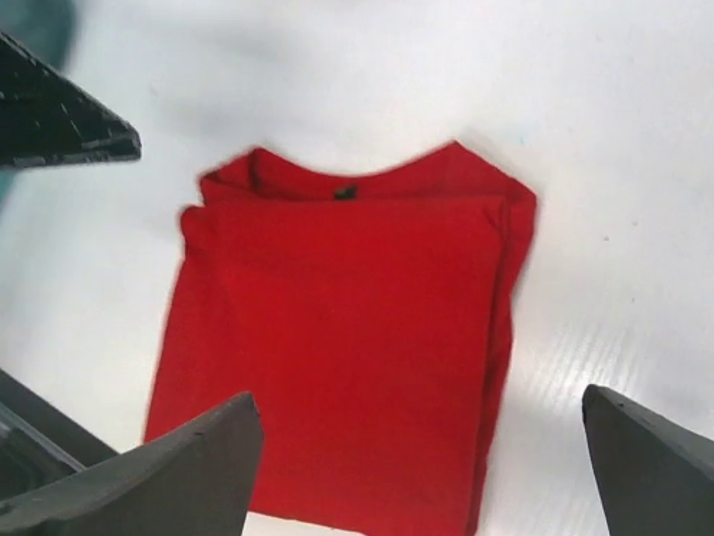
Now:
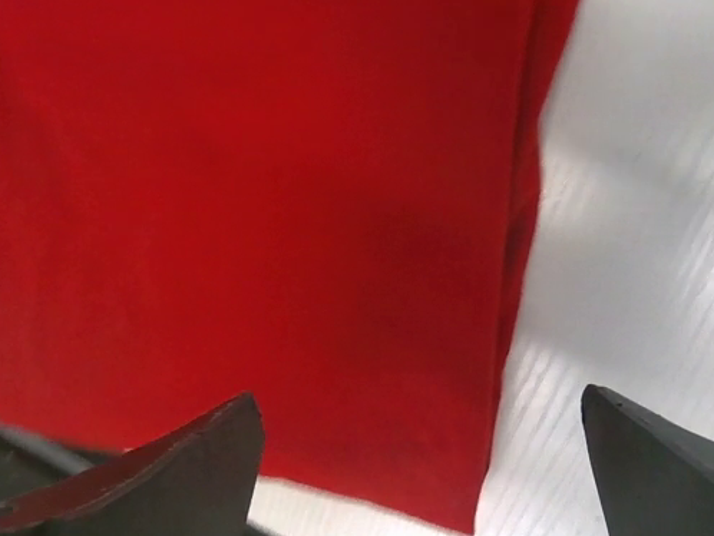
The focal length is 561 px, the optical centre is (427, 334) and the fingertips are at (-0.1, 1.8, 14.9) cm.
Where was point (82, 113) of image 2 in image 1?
[253, 290]
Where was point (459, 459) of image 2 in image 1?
[452, 507]
